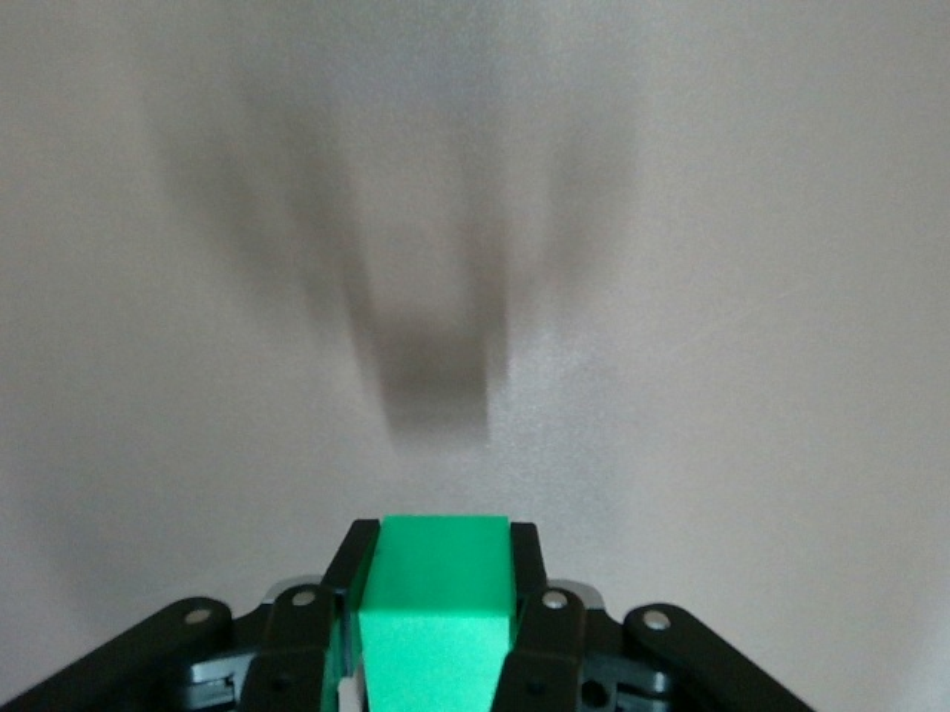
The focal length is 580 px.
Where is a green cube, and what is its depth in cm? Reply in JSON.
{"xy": [437, 611], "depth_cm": 11.7}
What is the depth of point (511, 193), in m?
0.178
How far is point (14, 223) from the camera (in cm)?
17.7
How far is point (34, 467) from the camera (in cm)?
21.1
